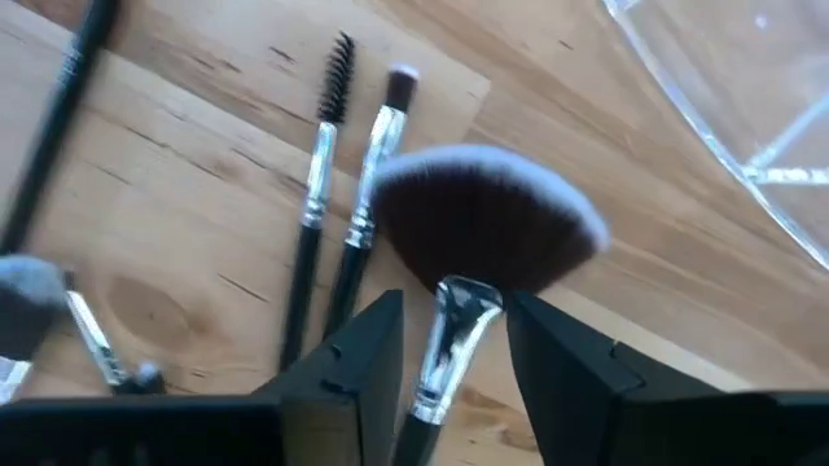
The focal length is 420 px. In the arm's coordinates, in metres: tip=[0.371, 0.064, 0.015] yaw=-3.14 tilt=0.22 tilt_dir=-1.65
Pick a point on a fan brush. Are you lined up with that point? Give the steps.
Fan brush: at (482, 233)
Where the gripper would land: (456, 288)
Offset right in the image: about 0.008 m
Offset up in the image: about 0.017 m
Image right, in the arm's axes = (cos(yaw), sin(yaw)) = (cos(-3.14), sin(-3.14)) = (-1.000, -0.002)
Image up, in the arm's axes = (-sin(yaw), cos(yaw)) = (0.002, -1.000)
Move = offset right * image right + offset up * image up = 0.008 * (-1.000, -0.002) + 0.017 * (0.002, -1.000) = (-0.008, -0.017) m
Target = tip + move = (0.371, 0.064) + (-0.008, -0.017) = (0.363, 0.047) m
Distance to move = sqrt((-0.008)^2 + (-0.017)^2) = 0.019 m
Lined up (within 0.02 m)? 0.019 < 0.02, so yes
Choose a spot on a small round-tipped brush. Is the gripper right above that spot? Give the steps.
Small round-tipped brush: at (377, 149)
Where the gripper would land: (456, 288)
Offset right in the image: about -0.023 m
Offset up in the image: about 0.041 m
Image right, in the arm's axes = (cos(yaw), sin(yaw)) = (cos(-3.14), sin(-3.14)) = (-1.000, -0.002)
Image up, in the arm's axes = (-sin(yaw), cos(yaw)) = (0.002, -1.000)
Move = offset right * image right + offset up * image up = -0.023 * (-1.000, -0.002) + 0.041 * (0.002, -1.000) = (0.023, -0.041) m
Target = tip + move = (0.371, 0.064) + (0.023, -0.041) = (0.394, 0.023) m
Distance to move = sqrt(0.023^2 + (-0.041)^2) = 0.047 m
Lined up (within 0.02 m)? 0.047 >= 0.02, so no
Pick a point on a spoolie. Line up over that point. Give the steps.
Spoolie: at (314, 209)
Where the gripper would land: (456, 288)
Offset right in the image: about -0.042 m
Offset up in the image: about 0.023 m
Image right, in the arm's axes = (cos(yaw), sin(yaw)) = (cos(-3.14), sin(-3.14)) = (-1.000, -0.002)
Image up, in the arm's axes = (-sin(yaw), cos(yaw)) = (0.002, -1.000)
Move = offset right * image right + offset up * image up = -0.042 * (-1.000, -0.002) + 0.023 * (0.002, -1.000) = (0.042, -0.023) m
Target = tip + move = (0.371, 0.064) + (0.042, -0.023) = (0.413, 0.041) m
Distance to move = sqrt(0.042^2 + (-0.023)^2) = 0.048 m
Already lined up (within 0.02 m)? 0.048 >= 0.02, so no
